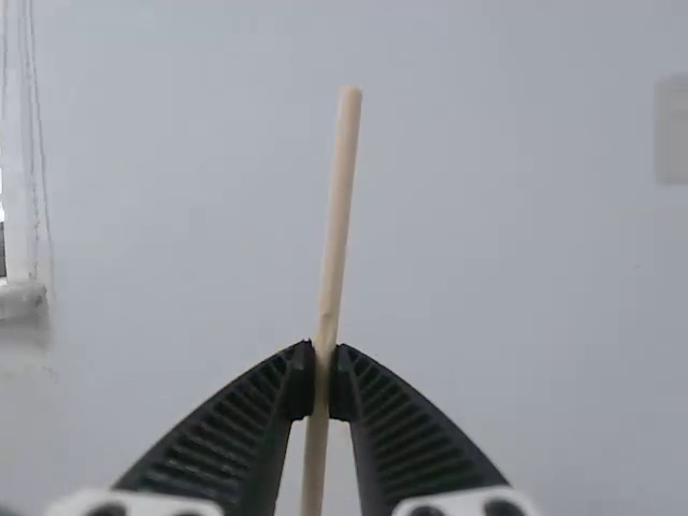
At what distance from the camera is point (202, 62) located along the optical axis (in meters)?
0.397

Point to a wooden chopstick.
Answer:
(334,226)

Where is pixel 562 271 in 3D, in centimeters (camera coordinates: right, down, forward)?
(12.9, 0.8, 30.3)

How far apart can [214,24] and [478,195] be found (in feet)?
0.830

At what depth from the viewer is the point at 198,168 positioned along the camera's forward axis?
0.406 metres

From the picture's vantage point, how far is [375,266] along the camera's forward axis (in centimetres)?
34.9

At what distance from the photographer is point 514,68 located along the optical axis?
30.4 centimetres

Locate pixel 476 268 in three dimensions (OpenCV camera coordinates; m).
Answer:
(0.081, 0.006, 0.322)

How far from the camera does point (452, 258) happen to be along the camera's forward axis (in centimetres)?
32.8

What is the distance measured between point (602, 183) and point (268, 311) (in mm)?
254

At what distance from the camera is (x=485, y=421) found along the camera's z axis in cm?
32.6

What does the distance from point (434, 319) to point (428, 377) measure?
41 mm

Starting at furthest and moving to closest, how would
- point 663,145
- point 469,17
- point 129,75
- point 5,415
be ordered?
1. point 5,415
2. point 129,75
3. point 469,17
4. point 663,145

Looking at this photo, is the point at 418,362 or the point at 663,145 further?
the point at 418,362

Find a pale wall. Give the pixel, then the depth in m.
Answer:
(516, 194), 0.310 m

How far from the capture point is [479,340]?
324mm

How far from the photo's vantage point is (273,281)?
384 millimetres

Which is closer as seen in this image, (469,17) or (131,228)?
(469,17)

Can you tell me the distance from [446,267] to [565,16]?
168mm
